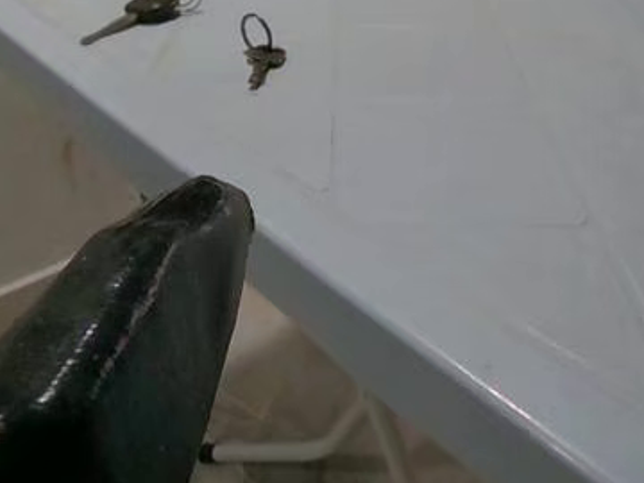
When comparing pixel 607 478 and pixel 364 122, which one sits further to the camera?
pixel 364 122

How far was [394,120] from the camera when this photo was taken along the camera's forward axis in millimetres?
372

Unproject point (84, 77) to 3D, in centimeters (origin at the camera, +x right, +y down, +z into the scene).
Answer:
(-13.5, -9.5, 42.9)

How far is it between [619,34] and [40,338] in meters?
0.467

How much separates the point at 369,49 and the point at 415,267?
21.0cm

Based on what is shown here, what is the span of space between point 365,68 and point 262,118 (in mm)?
81

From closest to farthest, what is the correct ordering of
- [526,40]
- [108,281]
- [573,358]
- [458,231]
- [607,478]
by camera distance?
[108,281]
[607,478]
[573,358]
[458,231]
[526,40]

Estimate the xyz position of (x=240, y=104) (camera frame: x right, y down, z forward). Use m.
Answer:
(-0.043, -0.074, 0.393)

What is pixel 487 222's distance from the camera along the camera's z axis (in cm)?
29.8

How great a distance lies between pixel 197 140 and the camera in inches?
14.38

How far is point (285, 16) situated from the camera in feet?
1.617

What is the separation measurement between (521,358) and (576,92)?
0.207 meters

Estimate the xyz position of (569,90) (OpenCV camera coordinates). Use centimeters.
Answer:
(13.9, -8.5, 39.0)

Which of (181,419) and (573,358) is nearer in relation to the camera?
(181,419)

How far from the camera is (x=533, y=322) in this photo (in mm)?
251

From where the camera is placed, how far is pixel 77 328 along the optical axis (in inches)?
2.65

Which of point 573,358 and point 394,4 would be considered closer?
point 573,358

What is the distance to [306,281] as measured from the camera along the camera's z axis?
285 mm

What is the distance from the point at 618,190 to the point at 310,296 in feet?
0.474

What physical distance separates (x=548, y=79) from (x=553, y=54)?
0.038 meters

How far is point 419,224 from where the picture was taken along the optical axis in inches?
11.80

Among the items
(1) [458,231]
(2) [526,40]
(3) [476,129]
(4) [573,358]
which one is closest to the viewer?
(4) [573,358]

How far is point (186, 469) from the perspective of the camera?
0.086 metres
